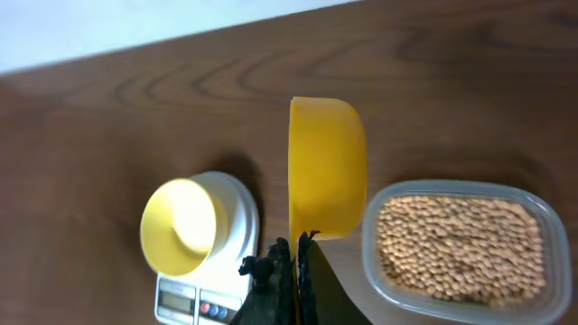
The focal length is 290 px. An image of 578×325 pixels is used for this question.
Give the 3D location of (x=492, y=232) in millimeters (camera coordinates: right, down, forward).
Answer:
(191, 66, 269)

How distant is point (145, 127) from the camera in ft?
1.751

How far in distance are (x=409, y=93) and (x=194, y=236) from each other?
342mm

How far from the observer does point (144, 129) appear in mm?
534

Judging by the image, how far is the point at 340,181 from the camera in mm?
102

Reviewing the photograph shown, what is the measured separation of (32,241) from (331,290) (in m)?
0.749

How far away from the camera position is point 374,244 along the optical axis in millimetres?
298

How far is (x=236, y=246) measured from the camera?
37.9cm

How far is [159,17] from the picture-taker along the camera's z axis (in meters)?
0.500

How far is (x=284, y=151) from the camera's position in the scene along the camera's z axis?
42.3 cm

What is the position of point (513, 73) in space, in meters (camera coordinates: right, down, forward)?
(0.264, -0.101, 0.336)

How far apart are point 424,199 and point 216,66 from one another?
0.387m

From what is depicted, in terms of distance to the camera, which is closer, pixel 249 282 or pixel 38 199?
pixel 249 282

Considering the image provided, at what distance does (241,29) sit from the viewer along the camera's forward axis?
497mm

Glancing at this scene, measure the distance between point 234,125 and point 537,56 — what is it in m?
0.397

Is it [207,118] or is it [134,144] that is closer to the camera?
[207,118]

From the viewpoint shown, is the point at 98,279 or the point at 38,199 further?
the point at 38,199

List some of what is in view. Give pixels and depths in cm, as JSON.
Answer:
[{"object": "bright yellow scoop", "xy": [327, 167], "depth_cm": 10.1}]
